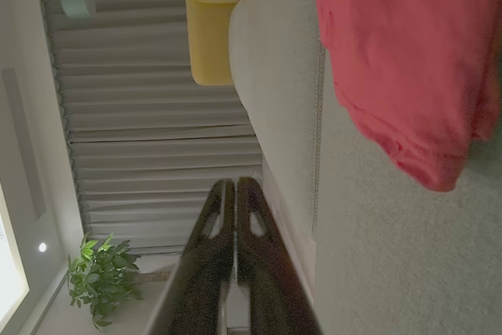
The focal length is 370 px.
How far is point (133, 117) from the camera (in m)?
3.824
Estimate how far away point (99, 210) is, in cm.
413.4
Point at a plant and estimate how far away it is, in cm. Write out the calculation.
Pixel: (102, 269)
Edges: (99, 247), (108, 324)
Size in pixels = √((108 - 99)² + (324 - 247)²) = 78 px
Actual size ≈ 71.0 cm
Depth = focal length · actual size / size in pixels = 370 · 71.0 / 78 = 336.8 cm
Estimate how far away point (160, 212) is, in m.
4.174
